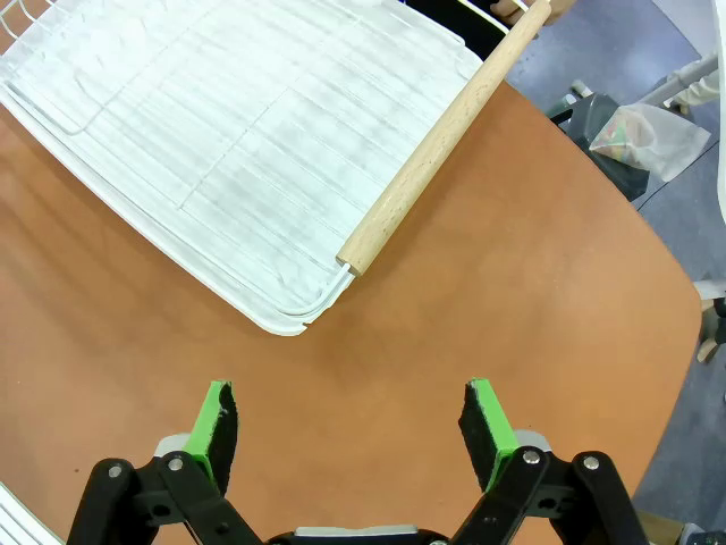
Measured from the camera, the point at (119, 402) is 25.9 cm away.
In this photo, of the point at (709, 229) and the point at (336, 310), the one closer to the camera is the point at (336, 310).
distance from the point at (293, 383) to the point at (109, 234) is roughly 18.1 cm
